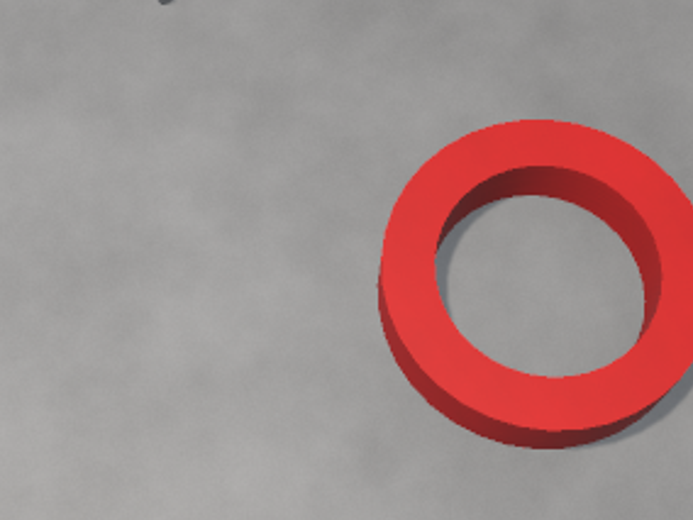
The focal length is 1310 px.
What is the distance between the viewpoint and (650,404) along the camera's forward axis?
0.42 m

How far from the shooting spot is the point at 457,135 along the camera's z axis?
0.48 m

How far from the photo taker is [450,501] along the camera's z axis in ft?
1.41

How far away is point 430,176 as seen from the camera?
0.45 m

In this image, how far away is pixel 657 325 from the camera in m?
0.43
